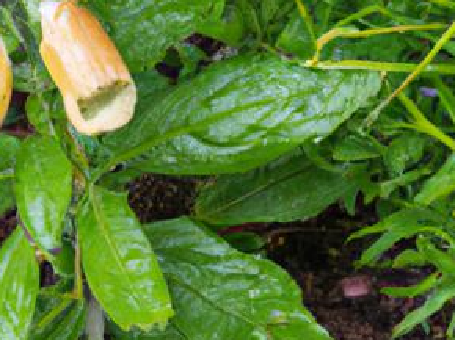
<question>how long the green leaf @ (240, 118) is? In millimeters, please. Roughly is fine.</question>
<answer>The longest side of the green leaf @ (240, 118) is approximately 110 mm.</answer>
<question>For my lab report, what is the width of the green leaf @ (240, 118)? In millimeters, please. Roughly is fine.</question>
<answer>Width-wise, the green leaf @ (240, 118) comes in at 44 mm.</answer>
<question>Camera-to-green leaf @ (240, 118) range? In millimeters, please. Roughly is fine.</question>
<answer>The z-distance from the camera to the green leaf @ (240, 118) is 655 mm.</answer>
